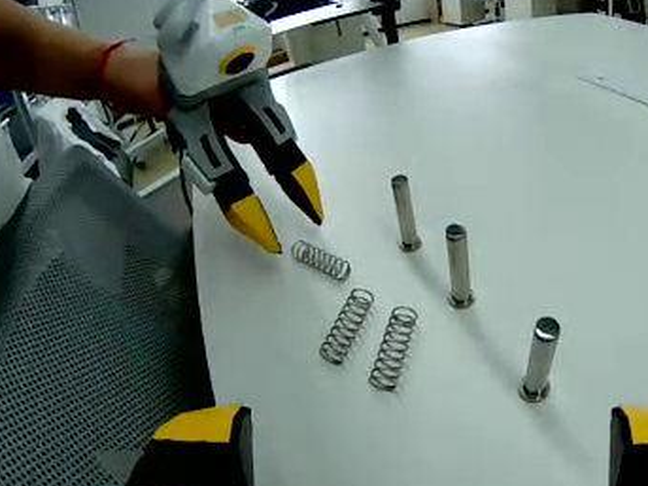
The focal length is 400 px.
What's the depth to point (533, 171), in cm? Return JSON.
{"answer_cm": 32.7}
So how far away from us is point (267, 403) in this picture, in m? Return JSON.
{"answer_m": 0.226}
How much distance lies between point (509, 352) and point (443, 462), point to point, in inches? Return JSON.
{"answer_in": 3.0}
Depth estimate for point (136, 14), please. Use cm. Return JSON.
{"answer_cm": 364.6}
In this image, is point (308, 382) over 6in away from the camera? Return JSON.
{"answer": true}
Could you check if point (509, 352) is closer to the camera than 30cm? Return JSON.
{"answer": true}
